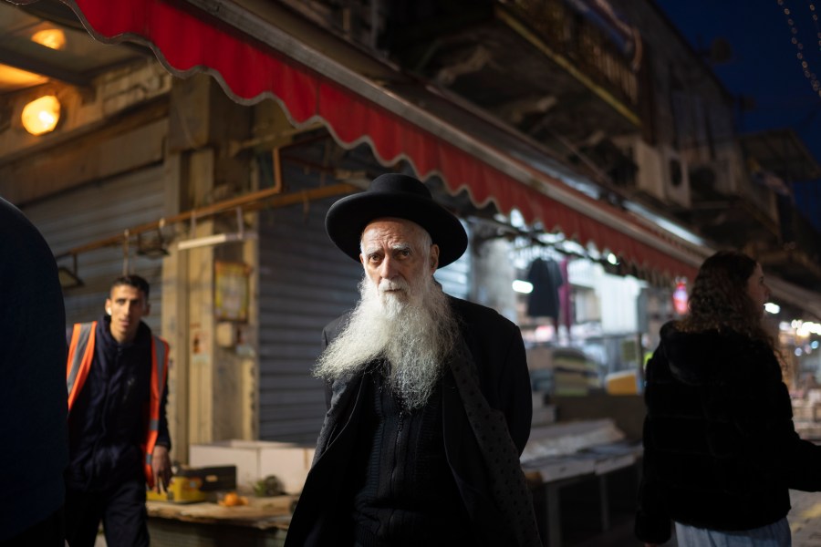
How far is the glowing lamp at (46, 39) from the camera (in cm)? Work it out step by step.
Opposite edges: (32, 34), (65, 43)
Real size ~ 21.0 cm
Size in the image = sqrt((65 - 32)**2 + (43 - 34)**2) = 34 px
Focal length ~ 700 px
Depth = focal length * real size / size in the image = 700 * 21.0 / 34 = 432.4 cm
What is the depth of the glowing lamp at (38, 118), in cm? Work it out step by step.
Opposite edges: (41, 96), (41, 135)
Real size ~ 21.6 cm
Size in the image = 135 - 96 = 39 px
Depth = focal length * real size / size in the image = 700 * 21.6 / 39 = 387.7 cm
